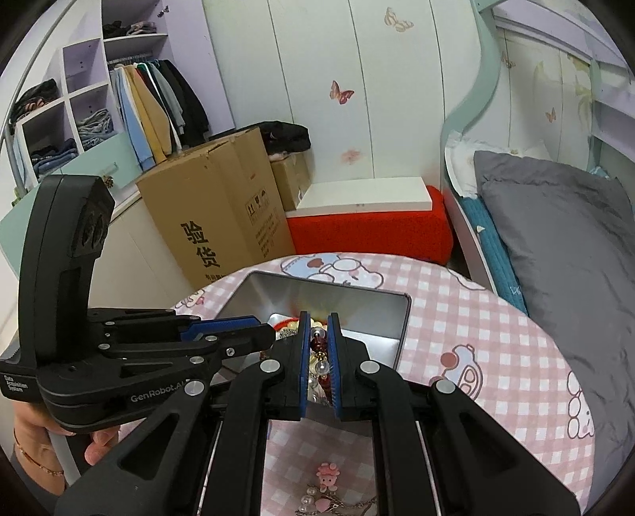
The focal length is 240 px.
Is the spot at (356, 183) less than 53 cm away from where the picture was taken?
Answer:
no
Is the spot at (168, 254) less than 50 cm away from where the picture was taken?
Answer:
no
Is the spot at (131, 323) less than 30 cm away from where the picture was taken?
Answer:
yes
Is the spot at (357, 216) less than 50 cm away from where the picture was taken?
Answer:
no
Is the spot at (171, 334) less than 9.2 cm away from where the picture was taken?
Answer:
no
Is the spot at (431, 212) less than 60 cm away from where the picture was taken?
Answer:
no
